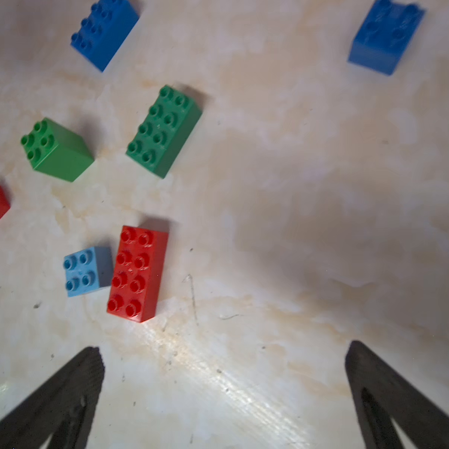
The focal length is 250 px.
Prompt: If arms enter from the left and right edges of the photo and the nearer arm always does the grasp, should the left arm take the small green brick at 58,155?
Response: yes

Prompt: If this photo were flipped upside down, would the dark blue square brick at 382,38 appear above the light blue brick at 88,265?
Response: no

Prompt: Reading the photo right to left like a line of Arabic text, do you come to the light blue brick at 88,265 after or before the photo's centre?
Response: after

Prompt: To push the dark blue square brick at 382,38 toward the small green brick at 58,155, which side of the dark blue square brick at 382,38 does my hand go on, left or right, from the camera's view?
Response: right

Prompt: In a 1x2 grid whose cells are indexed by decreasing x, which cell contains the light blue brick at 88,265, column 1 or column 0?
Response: column 1

